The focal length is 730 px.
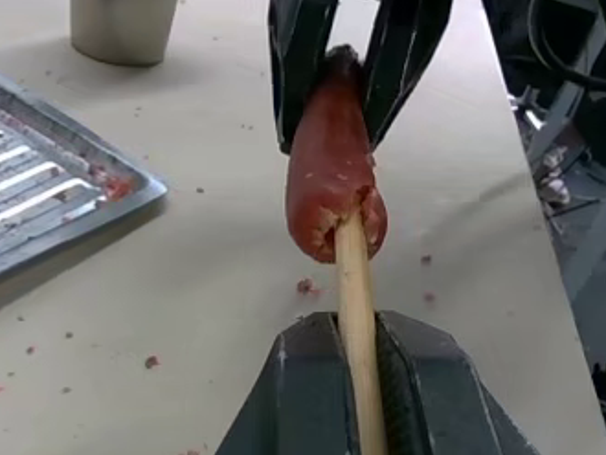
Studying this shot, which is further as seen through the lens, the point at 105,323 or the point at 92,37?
the point at 92,37

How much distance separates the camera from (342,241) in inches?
4.56

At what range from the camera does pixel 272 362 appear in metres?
0.08

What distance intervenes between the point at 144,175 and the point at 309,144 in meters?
0.15

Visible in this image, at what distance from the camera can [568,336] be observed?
10.62 inches

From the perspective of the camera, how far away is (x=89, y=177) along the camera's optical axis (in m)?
0.27

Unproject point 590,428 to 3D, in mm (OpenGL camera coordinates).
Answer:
(94, -66, -231)

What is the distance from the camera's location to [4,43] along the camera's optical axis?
36.3 cm

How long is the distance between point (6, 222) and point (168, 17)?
0.18 m

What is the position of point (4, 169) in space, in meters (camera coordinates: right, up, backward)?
(-0.107, 0.020, -0.262)

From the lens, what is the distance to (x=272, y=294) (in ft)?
0.80

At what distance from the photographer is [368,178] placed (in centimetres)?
13.1

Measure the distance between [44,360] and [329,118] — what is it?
0.354ft

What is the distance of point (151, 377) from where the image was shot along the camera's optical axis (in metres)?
0.20

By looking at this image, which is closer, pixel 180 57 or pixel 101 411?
pixel 101 411

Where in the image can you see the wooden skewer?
(359, 382)

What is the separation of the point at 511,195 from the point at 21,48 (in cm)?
25.1

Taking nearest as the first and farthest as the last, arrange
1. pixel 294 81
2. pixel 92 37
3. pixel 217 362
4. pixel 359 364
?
pixel 359 364
pixel 294 81
pixel 217 362
pixel 92 37
